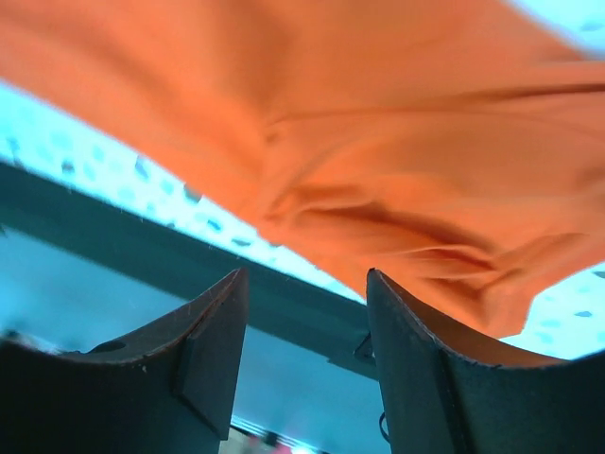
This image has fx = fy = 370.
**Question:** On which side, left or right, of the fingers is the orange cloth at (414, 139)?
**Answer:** right

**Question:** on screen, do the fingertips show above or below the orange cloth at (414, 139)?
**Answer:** below

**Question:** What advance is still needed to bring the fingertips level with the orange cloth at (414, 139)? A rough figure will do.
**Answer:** around 8 cm

